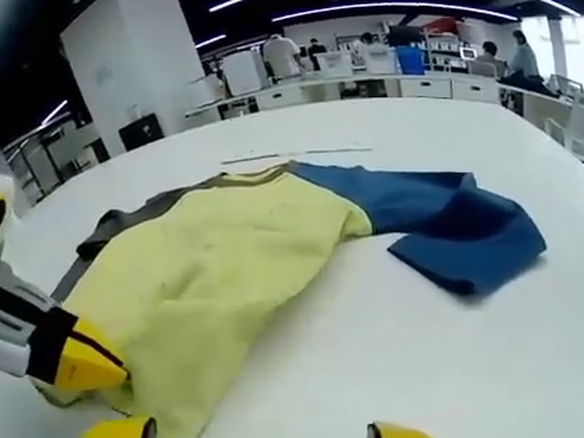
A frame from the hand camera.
Straight-line distance, the blue sleeve at x=449, y=225 to the spot at x=426, y=224: 0.022 meters.
Seen from the camera, the blue sleeve at x=449, y=225 lies at a depth of 0.232 meters.
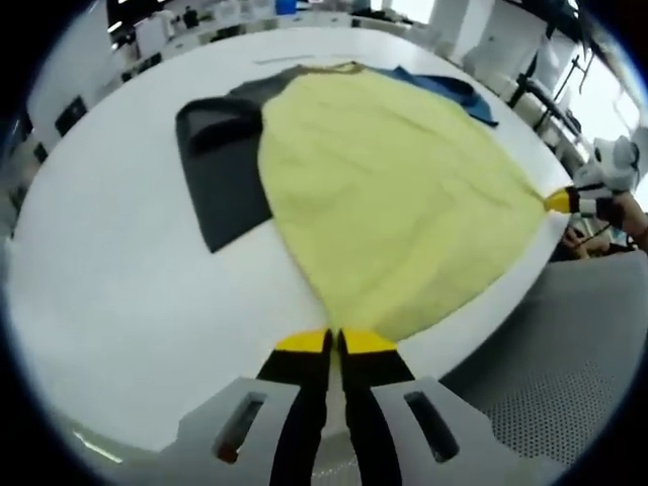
Straight-line distance, the yellow garment at x=395, y=203 to the spot at x=392, y=366: 0.130 meters.
Seen from the camera, the spot at x=235, y=281 lies at a depth of 0.136 meters.
